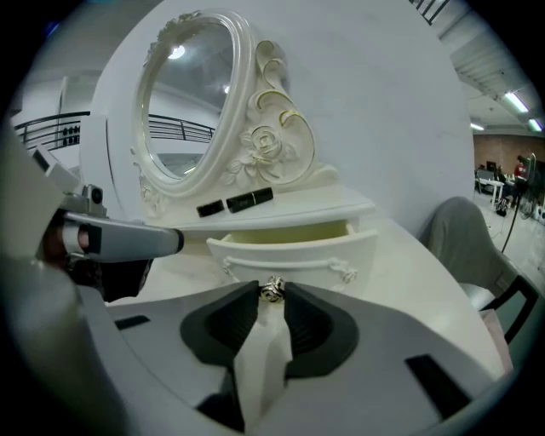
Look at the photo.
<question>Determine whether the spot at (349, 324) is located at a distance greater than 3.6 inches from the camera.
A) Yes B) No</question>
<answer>B</answer>
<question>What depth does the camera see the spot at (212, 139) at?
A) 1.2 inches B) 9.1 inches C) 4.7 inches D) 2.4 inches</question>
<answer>B</answer>
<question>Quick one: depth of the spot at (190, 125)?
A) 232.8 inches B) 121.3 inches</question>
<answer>B</answer>
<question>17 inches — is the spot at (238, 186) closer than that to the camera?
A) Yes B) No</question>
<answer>A</answer>
